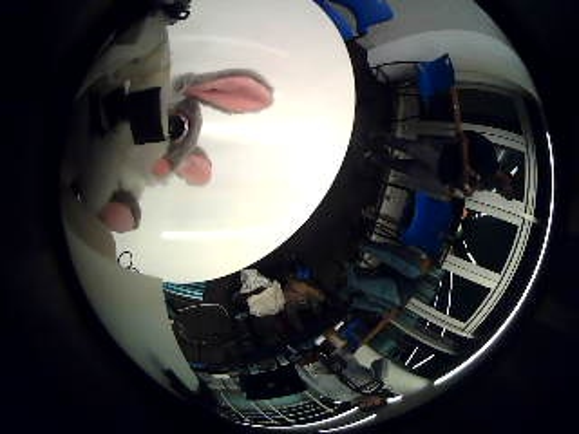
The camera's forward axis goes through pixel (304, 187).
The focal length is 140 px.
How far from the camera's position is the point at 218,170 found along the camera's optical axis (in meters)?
0.255

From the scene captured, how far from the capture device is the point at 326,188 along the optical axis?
416 mm

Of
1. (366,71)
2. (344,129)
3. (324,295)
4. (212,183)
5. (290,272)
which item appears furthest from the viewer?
(366,71)

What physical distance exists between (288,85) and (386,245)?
4.448 feet

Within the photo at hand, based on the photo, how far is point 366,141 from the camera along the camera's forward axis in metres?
1.640

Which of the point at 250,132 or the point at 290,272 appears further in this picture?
the point at 290,272

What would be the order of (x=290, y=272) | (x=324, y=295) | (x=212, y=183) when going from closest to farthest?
(x=212, y=183)
(x=324, y=295)
(x=290, y=272)

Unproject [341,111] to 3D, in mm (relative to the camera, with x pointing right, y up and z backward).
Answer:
(110, 231, -387)

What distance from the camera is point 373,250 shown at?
3.447 ft

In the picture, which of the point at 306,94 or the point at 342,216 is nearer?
the point at 306,94

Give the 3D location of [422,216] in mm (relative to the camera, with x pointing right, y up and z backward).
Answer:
(931, -255, -843)

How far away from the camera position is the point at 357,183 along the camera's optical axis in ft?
5.573

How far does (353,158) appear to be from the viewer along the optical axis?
1.566 meters

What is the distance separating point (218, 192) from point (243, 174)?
70 millimetres

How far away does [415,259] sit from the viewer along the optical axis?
31.91 inches

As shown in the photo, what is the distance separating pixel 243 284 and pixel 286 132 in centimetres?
121.2

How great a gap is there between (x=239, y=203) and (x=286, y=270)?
1266 mm

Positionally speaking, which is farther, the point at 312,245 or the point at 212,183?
the point at 312,245

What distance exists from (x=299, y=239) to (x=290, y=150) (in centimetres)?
123.1

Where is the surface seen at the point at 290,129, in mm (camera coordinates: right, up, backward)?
(-40, 138, -323)

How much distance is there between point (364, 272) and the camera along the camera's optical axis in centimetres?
101.8

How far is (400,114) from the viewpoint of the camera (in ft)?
6.591

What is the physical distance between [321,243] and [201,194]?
1540 mm
